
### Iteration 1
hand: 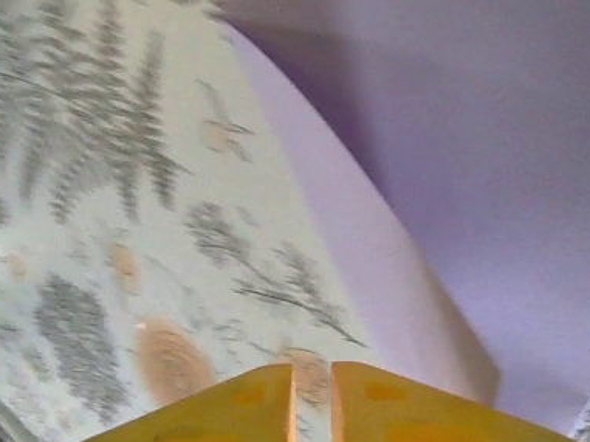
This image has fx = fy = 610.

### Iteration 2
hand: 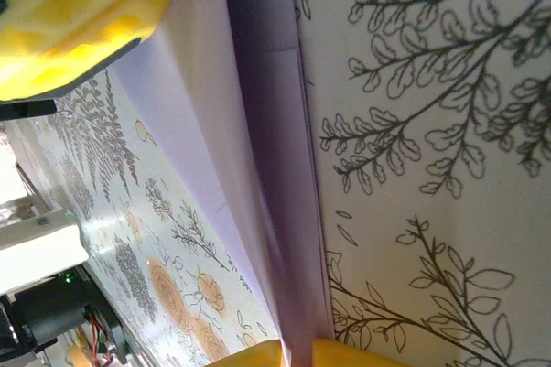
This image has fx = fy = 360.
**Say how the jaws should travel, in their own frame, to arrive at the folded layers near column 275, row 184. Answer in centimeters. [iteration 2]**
0.6 to the left, 4.4 up, 0.8 forward

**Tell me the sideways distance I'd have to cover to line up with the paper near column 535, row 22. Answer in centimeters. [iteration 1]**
3.6 to the right

